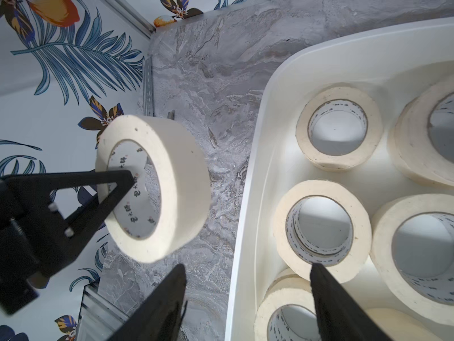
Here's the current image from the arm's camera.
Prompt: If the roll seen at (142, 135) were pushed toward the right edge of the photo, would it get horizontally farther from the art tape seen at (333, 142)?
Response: No.

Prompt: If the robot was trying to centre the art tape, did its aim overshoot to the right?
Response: No.

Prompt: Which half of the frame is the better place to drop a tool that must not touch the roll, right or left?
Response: Right.

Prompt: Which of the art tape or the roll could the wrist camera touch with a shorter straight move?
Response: The roll.

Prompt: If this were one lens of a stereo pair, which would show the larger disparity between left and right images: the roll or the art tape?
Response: The roll.

